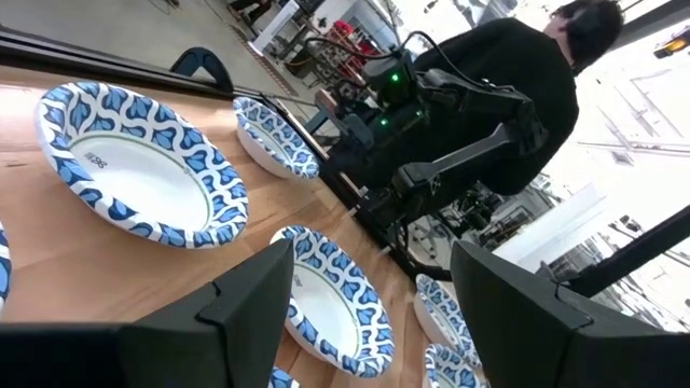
(1) How far ahead of the fingertips is the bowl seen at (133, 157), measured along the gripper's pointing direction?
Solution: 231 millimeters
(2) quick check: the bowl seen at (133, 157) left or right of the tool tip
Solution: left
